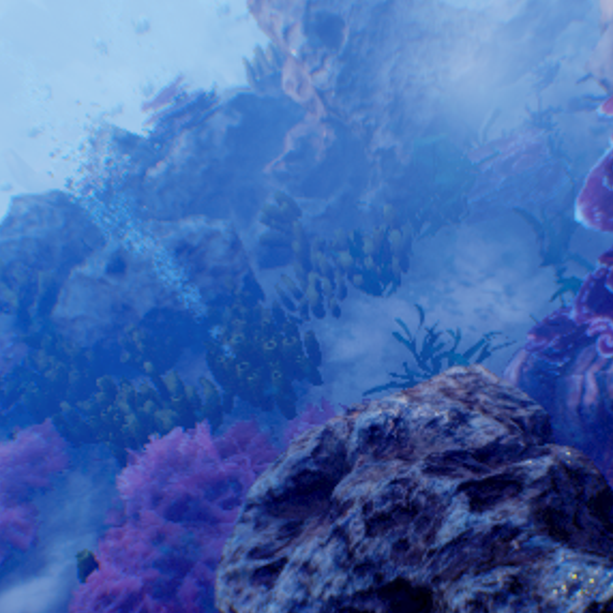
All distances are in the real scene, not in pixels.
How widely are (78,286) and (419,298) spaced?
4.73m

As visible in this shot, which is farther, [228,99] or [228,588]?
[228,99]

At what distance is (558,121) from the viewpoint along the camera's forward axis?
10902 mm

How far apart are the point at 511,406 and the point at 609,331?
77.5 inches

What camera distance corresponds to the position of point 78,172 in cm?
2637

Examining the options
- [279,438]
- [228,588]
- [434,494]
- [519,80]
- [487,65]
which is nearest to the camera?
[434,494]

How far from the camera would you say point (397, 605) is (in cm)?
225

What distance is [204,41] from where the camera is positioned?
47276mm

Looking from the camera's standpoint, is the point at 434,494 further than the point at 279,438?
No

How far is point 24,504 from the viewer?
760 cm

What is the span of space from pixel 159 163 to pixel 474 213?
5254 millimetres

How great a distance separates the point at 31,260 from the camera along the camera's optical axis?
36.6ft

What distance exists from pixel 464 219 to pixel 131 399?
5272 mm

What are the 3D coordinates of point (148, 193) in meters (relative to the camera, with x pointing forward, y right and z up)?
(11.88, -2.42, 1.65)

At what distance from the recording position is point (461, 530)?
89.0 inches

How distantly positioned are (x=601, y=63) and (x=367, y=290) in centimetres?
388

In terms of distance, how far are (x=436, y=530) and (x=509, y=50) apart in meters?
10.9

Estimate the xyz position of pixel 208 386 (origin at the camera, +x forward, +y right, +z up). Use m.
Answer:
(8.20, -1.10, -1.00)

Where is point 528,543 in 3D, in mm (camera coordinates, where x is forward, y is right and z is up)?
(2103, 737, -785)

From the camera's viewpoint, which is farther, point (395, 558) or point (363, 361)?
point (363, 361)

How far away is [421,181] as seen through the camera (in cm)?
1008

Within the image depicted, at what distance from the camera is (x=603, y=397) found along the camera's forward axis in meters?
4.61

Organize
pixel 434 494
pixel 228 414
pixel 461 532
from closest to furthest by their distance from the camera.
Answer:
pixel 461 532, pixel 434 494, pixel 228 414
